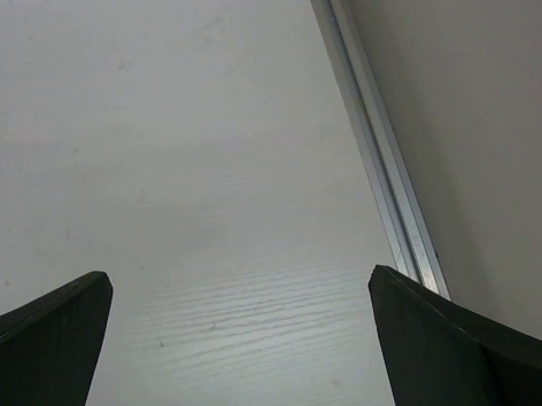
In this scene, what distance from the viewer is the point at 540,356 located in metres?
0.074

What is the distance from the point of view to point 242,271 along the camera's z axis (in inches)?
12.93

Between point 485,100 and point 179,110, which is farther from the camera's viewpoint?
point 179,110

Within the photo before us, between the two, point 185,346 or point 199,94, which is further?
point 199,94

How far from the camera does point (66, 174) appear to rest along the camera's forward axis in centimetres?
35.5

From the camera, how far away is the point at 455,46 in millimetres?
329

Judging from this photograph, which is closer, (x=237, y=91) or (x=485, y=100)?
(x=485, y=100)

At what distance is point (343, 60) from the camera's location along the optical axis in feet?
1.410

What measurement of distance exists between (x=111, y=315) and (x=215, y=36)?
0.264 m

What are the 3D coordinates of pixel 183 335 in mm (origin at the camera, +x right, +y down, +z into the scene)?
(-60, 91, 307)

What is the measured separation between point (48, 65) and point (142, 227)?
0.600ft

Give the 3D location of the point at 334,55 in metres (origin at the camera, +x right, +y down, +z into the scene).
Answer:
(0.058, -0.134, 0.419)

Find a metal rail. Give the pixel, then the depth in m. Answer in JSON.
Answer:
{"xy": [380, 148], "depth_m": 0.390}

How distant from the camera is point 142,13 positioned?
0.429 meters

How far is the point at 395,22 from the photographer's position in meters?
0.397

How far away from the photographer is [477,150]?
32.4cm

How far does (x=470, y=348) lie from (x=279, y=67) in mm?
359

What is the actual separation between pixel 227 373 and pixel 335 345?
76 millimetres
